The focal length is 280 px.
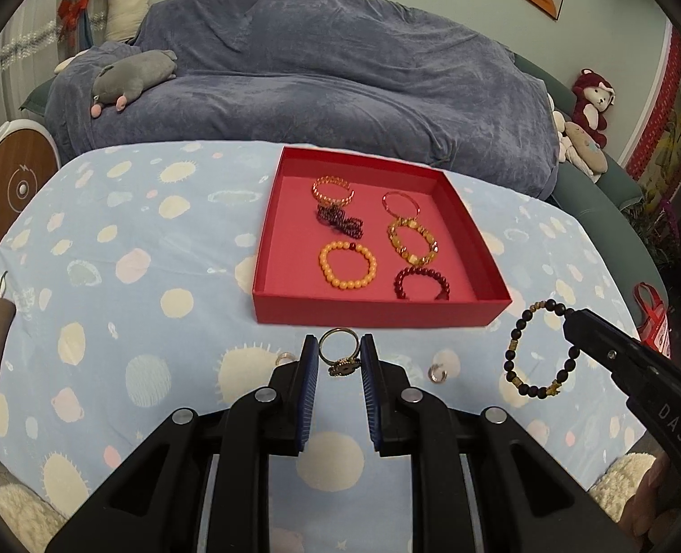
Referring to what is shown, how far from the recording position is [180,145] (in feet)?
1.342

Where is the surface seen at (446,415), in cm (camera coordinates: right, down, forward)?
(3.1, 4.0, 6.9)

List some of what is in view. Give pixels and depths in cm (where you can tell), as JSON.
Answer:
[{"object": "red tray", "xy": [382, 313], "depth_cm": 22.9}, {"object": "grey plush toy", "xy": [133, 74]}, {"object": "gold ring", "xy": [338, 346]}, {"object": "blue-covered sofa", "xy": [337, 82], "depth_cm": 90.4}, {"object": "light blue planet-print cloth", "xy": [135, 271], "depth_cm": 23.8}]

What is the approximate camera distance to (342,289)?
27.2 cm

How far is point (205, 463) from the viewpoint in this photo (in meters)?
0.062

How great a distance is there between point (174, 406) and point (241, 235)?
19.5 cm

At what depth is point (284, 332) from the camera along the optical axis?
23.5cm

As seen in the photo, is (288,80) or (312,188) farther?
(288,80)

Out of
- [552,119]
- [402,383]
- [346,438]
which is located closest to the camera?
[402,383]

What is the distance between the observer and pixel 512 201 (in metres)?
0.487

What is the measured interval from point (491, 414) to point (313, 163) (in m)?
0.369

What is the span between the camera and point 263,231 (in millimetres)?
238

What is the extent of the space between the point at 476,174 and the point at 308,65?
834 mm

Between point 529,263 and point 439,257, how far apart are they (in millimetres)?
180

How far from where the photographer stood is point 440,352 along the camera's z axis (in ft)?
0.814

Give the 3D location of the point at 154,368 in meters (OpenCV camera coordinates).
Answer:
(-0.156, 0.079, 0.186)

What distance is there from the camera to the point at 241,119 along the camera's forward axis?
729mm

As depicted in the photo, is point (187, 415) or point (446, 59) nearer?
point (187, 415)
